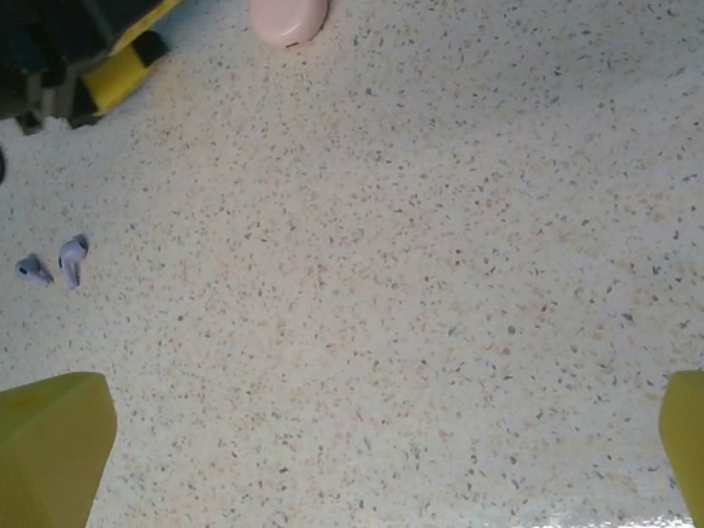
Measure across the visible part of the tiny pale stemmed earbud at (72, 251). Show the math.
Physical size ≈ 3.1 cm
Endpoints: (65, 280), (77, 236)
Size in pixels = √((77 - 65)² + (280 - 236)²) = 46 px
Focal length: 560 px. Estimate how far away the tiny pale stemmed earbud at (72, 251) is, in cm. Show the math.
Distance from the camera = focal length × physical size / size in pixels = 560 × 3.1 / 46 = 37.7 cm
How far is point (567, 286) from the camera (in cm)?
24.8
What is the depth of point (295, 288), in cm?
31.0
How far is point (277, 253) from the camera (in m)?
0.318
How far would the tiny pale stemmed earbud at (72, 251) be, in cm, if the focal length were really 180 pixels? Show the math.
Distance from the camera = focal length × physical size / size in pixels = 180 × 3.1 / 46 = 12.1 cm
